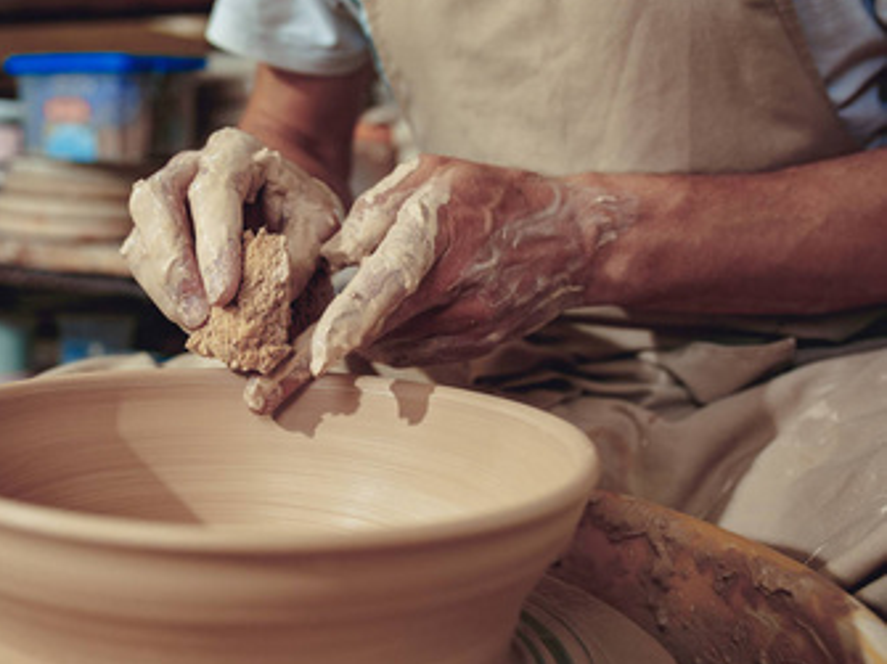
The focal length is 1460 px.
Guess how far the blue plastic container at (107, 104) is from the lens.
About 160 cm from the camera.
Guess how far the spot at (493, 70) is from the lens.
About 100 cm from the camera.
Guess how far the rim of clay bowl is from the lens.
About 56 cm from the camera.
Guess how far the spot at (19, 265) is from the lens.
About 165 cm from the camera.
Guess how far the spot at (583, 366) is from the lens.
About 97 cm from the camera.
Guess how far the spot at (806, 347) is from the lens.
About 94 cm from the camera.
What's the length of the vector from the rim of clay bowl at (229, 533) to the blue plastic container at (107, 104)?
Straight line: 109 cm.
